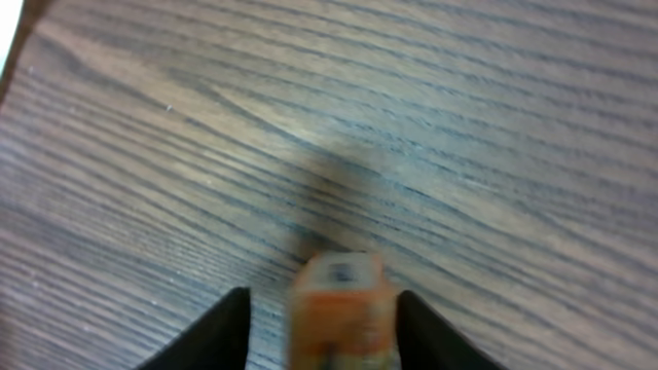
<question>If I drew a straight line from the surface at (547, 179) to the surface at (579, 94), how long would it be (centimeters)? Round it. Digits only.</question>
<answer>4</answer>
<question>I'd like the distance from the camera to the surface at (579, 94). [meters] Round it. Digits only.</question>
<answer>0.13</answer>
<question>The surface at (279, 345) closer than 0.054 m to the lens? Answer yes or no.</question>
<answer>no</answer>
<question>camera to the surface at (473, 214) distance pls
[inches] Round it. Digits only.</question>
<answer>5</answer>
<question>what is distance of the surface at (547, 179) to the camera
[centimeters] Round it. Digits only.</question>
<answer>13</answer>
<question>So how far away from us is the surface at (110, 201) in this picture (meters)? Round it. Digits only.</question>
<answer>0.13</answer>
